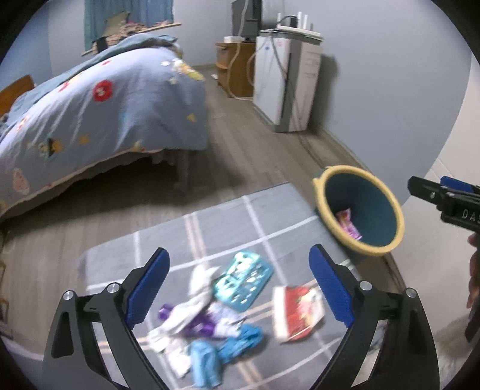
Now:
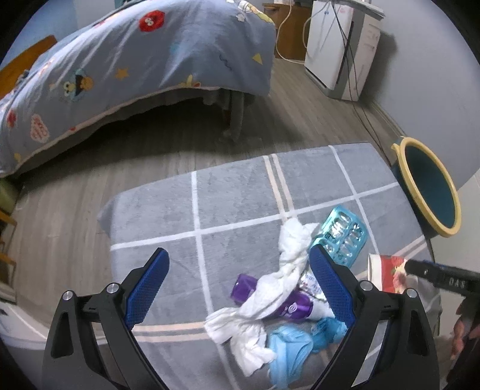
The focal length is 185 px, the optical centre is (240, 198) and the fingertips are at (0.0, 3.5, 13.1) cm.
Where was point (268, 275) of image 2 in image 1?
[179, 305]
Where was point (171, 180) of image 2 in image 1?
[122, 239]
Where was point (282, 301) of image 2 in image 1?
[187, 322]
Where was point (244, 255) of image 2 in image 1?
[169, 291]
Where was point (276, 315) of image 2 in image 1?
[188, 332]
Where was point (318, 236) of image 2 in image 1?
[221, 276]
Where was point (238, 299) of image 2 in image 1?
[162, 320]
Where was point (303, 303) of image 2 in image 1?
[210, 325]
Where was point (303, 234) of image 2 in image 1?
[204, 276]
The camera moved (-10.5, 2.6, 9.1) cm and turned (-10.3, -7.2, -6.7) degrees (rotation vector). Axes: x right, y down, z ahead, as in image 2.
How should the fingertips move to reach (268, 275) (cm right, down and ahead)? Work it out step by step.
In image 1: (179, 305)
Lens distortion: too large to triangulate
Estimated depth: about 17.6 cm
Right of the camera: about 2.9 cm
Down from the camera: about 8.0 cm
From the fingertips = (right, down, depth) - fingertips = (2.9, 8.0, 17.6) - (0.0, 3.5, 13.1) = (2.9, 4.5, 4.5) cm
If I closed now, would that point be between the fingertips? no
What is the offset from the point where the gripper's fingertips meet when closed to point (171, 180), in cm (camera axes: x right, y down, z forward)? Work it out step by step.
In image 1: (122, 239)
Lens distortion: too large to triangulate
Estimated depth: about 27.3 cm
Right of the camera: about -10.7 cm
Down from the camera: about -2.8 cm
From the fingertips = (right, down, depth) - fingertips = (-10.7, -2.8, 27.3) - (0.0, 3.5, 13.1) = (-10.7, -6.3, 14.2) cm
If I closed now, would that point be between the fingertips? no
